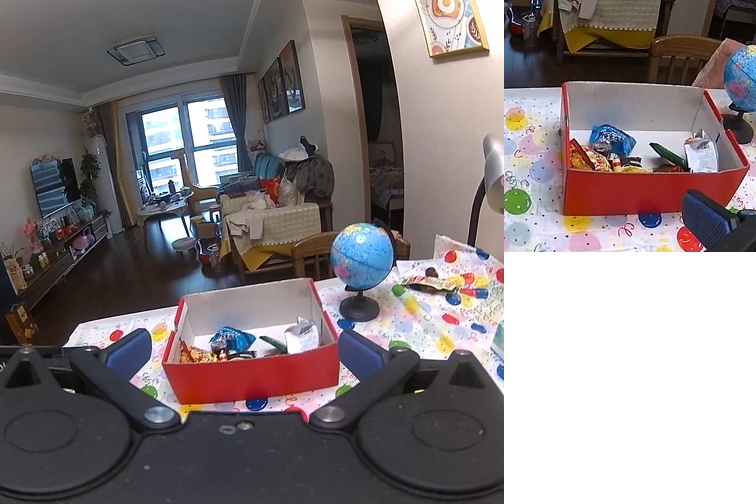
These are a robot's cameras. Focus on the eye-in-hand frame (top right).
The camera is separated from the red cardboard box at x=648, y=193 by 44.8 centimeters.
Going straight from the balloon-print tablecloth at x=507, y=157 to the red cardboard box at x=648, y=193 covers 25.2 centimeters.
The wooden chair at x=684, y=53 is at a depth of 105.4 centimeters.
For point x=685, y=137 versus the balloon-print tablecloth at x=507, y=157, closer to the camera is the balloon-print tablecloth at x=507, y=157.
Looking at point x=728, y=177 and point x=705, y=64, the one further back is point x=705, y=64.
